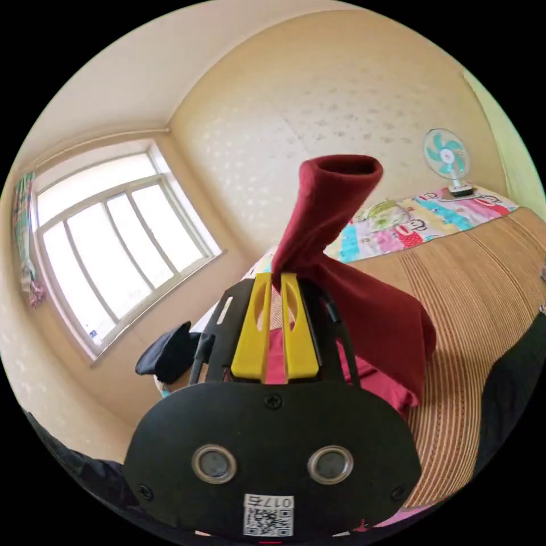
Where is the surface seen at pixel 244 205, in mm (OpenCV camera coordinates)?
(-326, -873, 1773)

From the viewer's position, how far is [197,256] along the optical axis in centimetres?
192.9

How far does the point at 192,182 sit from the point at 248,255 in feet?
4.292

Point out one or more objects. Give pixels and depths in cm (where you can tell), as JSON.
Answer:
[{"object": "large window", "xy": [114, 234]}, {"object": "open cuff", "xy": [340, 171]}, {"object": "dark garment", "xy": [168, 350], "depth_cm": 61.5}, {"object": "colourful quilt", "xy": [420, 219]}, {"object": "small fan", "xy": [446, 157]}]

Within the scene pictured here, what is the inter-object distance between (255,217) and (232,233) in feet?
1.472

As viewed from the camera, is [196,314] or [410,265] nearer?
[410,265]

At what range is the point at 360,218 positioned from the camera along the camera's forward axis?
119.8 centimetres

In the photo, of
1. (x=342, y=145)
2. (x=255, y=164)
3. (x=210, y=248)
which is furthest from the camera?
(x=210, y=248)

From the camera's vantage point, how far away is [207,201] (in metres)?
1.933

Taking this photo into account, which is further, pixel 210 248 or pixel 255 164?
pixel 210 248

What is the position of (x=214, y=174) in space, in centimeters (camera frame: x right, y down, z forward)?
(-73.4, -131.9, 169.3)

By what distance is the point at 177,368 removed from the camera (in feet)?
2.024

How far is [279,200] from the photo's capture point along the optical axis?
1563 millimetres

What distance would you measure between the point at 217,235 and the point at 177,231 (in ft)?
1.755

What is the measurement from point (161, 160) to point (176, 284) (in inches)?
71.08

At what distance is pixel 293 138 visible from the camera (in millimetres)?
1139

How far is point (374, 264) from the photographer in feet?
2.076

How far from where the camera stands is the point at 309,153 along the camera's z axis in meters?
1.171
